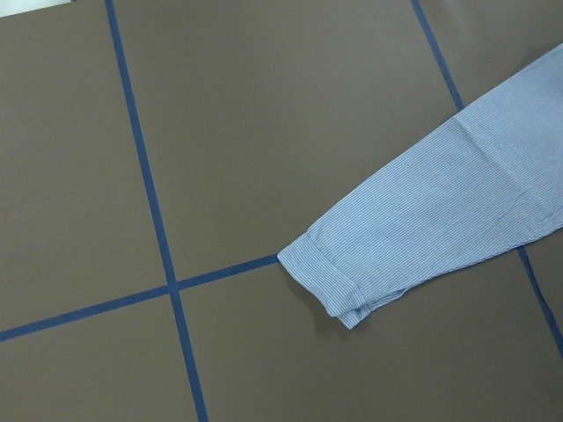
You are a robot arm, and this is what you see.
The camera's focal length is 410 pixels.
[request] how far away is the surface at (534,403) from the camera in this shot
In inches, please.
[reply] 17 inches
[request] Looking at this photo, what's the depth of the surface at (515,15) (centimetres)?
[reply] 56 centimetres
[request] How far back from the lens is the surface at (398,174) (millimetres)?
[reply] 497 millimetres
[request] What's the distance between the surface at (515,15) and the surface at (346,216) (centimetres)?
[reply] 38 centimetres
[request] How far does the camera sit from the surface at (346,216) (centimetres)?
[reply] 48 centimetres
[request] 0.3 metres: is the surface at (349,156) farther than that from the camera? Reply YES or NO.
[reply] YES
